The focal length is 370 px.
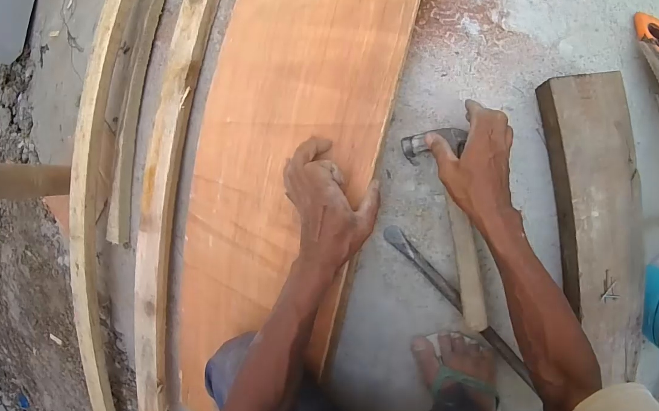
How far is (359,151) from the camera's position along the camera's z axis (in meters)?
0.476

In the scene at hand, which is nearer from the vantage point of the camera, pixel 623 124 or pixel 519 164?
pixel 623 124

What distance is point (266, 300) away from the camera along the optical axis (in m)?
0.558

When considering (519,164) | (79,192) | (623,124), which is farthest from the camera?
(79,192)

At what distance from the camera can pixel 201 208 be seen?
1.943 feet

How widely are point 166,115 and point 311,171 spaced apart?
31.1cm

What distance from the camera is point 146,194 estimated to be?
0.593 meters

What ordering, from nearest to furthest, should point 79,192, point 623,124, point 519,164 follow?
point 623,124
point 519,164
point 79,192

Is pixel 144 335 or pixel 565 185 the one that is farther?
pixel 144 335

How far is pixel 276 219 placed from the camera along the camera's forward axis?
530mm

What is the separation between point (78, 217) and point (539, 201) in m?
0.800

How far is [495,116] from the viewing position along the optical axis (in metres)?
0.424

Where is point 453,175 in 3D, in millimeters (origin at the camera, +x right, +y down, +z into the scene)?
(145, -35, 417)

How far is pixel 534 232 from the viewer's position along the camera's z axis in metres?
0.504

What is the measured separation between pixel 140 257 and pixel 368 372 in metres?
0.442

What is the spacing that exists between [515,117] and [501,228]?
21.5cm

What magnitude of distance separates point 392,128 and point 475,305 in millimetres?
283

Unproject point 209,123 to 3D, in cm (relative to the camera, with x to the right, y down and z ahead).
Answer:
(-19.5, -12.8, 56.8)

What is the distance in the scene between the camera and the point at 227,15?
1.899 feet

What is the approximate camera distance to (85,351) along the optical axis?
642mm

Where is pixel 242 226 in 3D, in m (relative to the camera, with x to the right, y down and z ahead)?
(-0.133, 0.032, 0.555)

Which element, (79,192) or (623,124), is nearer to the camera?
(623,124)

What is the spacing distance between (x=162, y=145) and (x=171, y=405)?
590 mm
